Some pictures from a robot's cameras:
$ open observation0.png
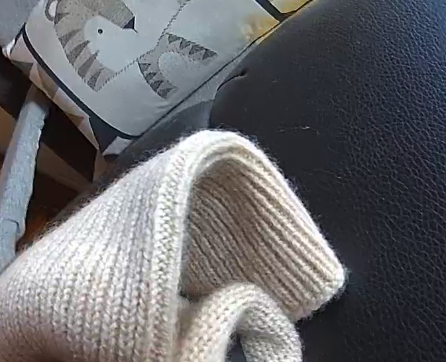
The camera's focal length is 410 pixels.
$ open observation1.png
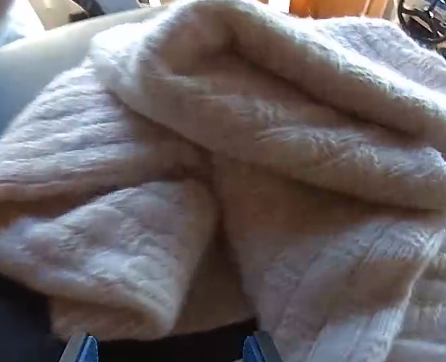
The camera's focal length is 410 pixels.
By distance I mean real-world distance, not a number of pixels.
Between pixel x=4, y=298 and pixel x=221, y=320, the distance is ninety-eight millimetres.
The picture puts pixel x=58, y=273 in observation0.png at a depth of eighty-six millimetres.
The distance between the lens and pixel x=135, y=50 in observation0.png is five hundred eighty-one millimetres.
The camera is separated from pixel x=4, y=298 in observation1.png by one hundred fifty-seven millimetres.
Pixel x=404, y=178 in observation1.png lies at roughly one hundred fifty-one millimetres from the camera.
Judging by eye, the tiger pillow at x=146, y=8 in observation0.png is five hundred forty-seven millimetres from the camera.
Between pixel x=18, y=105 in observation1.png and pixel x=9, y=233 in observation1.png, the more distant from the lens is pixel x=18, y=105 in observation1.png.
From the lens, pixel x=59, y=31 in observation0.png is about five hundred ninety millimetres away.
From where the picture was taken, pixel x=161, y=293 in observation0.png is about eighty-three millimetres away.
